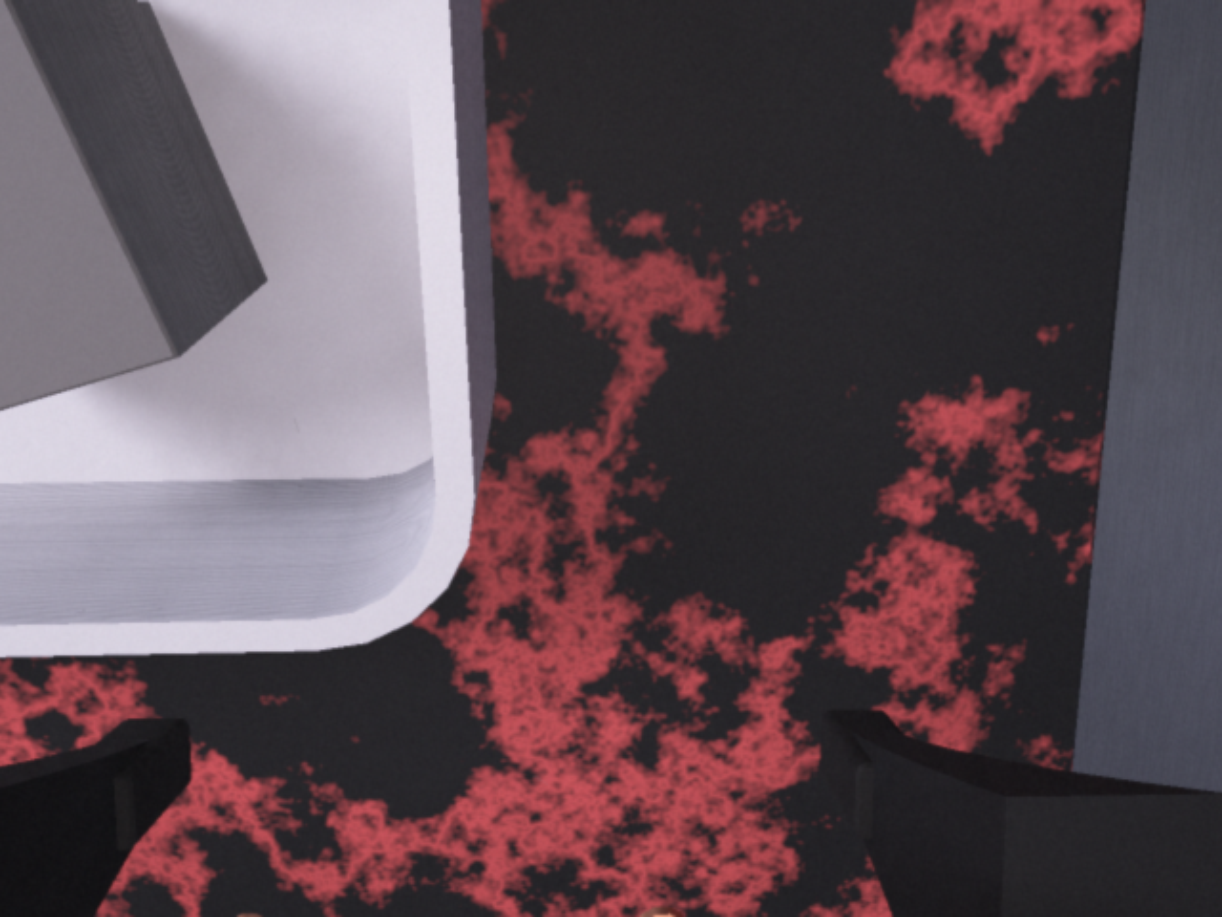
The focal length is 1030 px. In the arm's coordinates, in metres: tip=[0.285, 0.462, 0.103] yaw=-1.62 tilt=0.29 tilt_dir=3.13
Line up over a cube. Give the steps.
Cube: at (4, 213)
Where the gripper would land: (529, 455)
Error right in the picture ≈ -0.080 m
Error up in the picture ≈ 0.069 m
Picture right, in the arm's axes = (cos(yaw), sin(yaw)) = (cos(-1.62), sin(-1.62)) = (-0.049, -0.999)
Picture up, in the arm's axes = (-sin(yaw), cos(yaw)) = (0.999, -0.049)
Move = error right × picture right + error up × picture up = -0.080 × (-0.049, -0.999) + 0.069 × (0.999, -0.049) = (0.073, 0.077) m
New position = tip + move = (0.285, 0.462) + (0.073, 0.077) = (0.358, 0.539) m
Distance to move = √(0.073² + 0.077²) = 0.106 m
Lined up to begin with (within 0.02 m)? 0.106 ≥ 0.02, so no
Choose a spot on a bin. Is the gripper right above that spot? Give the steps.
Bin: at (233, 434)
Where the gripper would land: (529, 455)
Error right in the picture ≈ -0.069 m
Error up in the picture ≈ 0.008 m
Picture right, in the arm's axes = (cos(yaw), sin(yaw)) = (cos(-1.62), sin(-1.62)) = (-0.049, -0.999)
Picture up, in the arm's axes = (-sin(yaw), cos(yaw)) = (0.999, -0.049)
Move = error right × picture right + error up × picture up = -0.069 × (-0.049, -0.999) + 0.008 × (0.999, -0.049) = (0.011, 0.069) m
New position = tip + move = (0.285, 0.462) + (0.011, 0.069) = (0.296, 0.531) m
Distance to move = √(0.011² + 0.069²) = 0.070 m
Lined up (within 0.02 m)? 0.070 ≥ 0.02, so no
